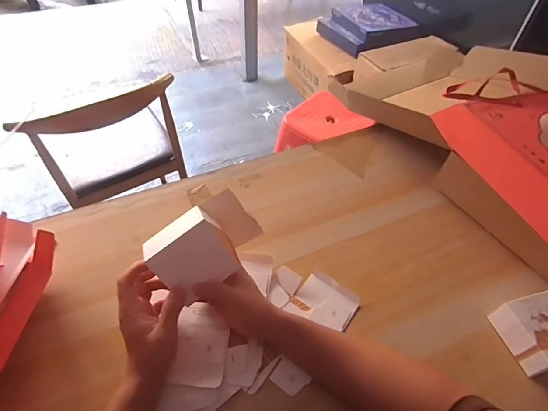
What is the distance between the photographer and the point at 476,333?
0.508 metres

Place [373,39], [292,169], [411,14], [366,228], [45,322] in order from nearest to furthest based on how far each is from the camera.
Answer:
[45,322] < [366,228] < [292,169] < [373,39] < [411,14]

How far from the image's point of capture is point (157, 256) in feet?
1.356

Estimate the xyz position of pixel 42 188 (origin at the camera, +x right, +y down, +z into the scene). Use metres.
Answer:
(-1.101, -0.080, 1.637)

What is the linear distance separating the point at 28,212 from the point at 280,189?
1.437m

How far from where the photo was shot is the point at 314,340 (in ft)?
1.486

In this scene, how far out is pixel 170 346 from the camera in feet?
1.348

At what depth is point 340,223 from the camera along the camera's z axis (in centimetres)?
61.2

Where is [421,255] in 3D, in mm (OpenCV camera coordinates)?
(234, 79, 564)

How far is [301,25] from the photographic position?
2063mm

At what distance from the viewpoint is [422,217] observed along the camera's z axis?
0.607 m

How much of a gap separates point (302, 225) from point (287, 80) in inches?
75.98

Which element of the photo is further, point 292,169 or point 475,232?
point 292,169

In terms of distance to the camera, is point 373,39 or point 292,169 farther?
point 373,39

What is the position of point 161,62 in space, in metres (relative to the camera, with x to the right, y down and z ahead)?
(-0.796, -1.005, 2.445)

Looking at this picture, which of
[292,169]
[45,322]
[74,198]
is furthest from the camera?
[74,198]

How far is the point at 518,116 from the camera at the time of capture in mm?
657

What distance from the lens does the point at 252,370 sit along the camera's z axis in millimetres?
467

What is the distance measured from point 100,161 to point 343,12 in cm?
152.1

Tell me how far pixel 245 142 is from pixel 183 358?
147.1 cm

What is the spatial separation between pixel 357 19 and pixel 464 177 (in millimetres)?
1611

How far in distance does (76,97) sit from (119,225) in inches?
75.50

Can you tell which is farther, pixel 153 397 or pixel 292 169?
pixel 292 169
